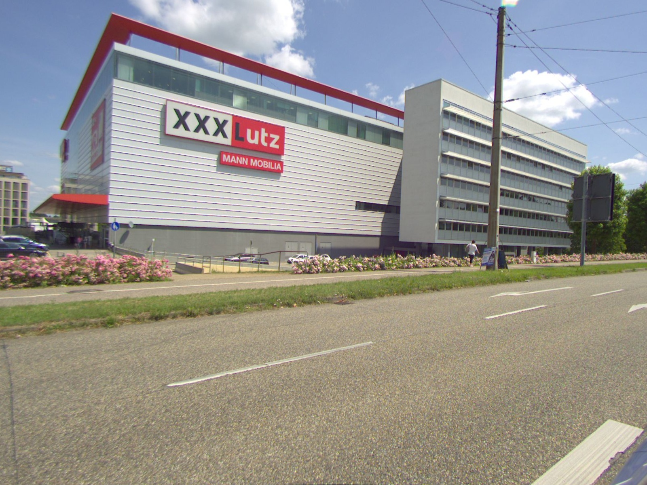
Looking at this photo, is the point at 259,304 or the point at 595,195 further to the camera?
the point at 595,195

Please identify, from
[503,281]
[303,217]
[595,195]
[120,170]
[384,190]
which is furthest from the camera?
[384,190]

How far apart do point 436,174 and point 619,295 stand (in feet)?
172

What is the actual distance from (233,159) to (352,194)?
23.5 metres

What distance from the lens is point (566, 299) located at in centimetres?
1055

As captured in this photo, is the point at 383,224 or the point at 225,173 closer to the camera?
the point at 225,173

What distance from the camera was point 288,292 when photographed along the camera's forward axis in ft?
32.0

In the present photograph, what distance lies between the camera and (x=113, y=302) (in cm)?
801

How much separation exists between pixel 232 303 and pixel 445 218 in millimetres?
56533

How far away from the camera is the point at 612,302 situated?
9756 millimetres

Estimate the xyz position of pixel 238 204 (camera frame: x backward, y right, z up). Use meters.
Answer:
(-59.96, -12.52, 5.43)

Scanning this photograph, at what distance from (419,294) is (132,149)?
4976 centimetres

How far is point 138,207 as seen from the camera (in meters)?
51.9

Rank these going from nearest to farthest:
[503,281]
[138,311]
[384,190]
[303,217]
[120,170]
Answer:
[138,311] → [503,281] → [120,170] → [303,217] → [384,190]

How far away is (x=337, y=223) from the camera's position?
71378 mm

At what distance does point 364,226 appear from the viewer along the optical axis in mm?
75286

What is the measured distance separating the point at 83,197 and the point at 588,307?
2070 inches

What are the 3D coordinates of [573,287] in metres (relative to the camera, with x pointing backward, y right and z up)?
(-13.14, 8.35, -1.46)

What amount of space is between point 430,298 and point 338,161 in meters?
62.3

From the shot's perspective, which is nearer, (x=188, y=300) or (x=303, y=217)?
(x=188, y=300)

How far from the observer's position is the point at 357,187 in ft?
242

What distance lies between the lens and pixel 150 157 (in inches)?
2070

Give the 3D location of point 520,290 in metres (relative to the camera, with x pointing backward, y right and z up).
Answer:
(-12.27, 6.12, -1.45)
